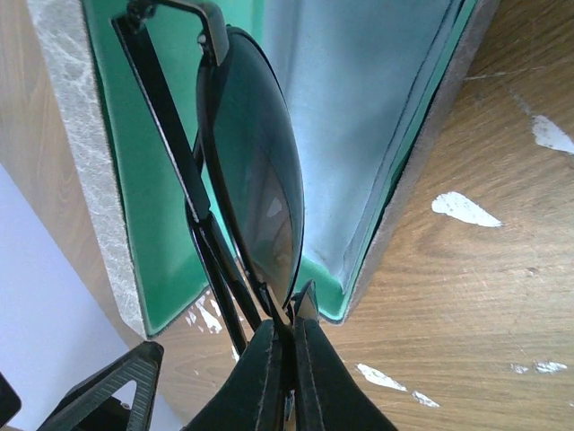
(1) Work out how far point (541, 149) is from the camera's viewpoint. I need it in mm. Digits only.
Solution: 98
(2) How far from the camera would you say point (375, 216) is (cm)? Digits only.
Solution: 13.8
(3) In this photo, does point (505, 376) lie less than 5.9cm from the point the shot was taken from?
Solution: no
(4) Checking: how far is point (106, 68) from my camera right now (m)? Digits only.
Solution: 0.076
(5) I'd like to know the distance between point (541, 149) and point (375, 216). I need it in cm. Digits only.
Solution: 5.8
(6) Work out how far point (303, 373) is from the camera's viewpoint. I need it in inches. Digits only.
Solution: 2.6
